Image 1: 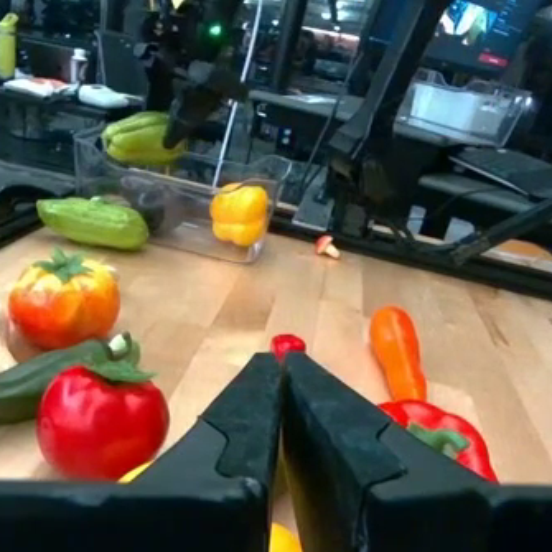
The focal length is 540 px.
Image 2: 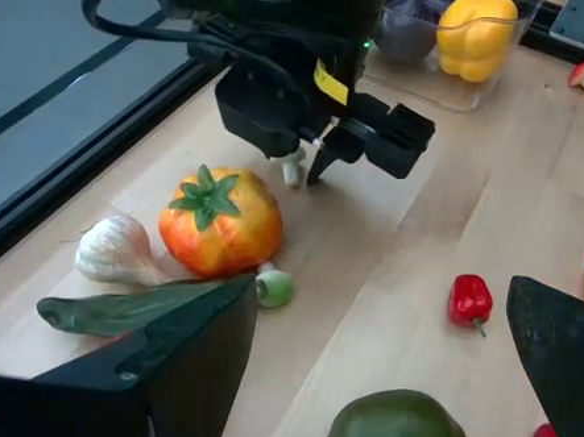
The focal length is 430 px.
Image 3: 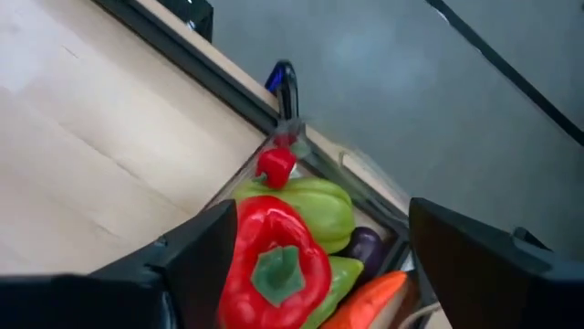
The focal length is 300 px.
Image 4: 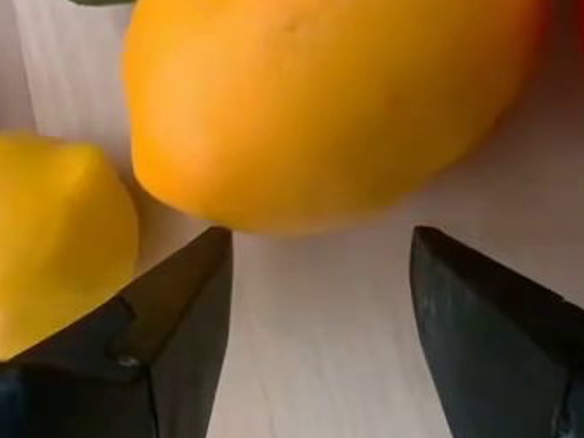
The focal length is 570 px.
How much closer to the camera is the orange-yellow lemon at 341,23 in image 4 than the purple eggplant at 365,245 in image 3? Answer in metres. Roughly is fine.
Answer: 0.21
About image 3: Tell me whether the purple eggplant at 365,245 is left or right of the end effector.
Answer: right
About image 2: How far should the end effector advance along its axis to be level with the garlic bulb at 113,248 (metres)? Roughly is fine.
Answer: 0.16
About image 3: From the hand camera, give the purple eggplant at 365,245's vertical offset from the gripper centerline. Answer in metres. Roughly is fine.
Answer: down: 0.11
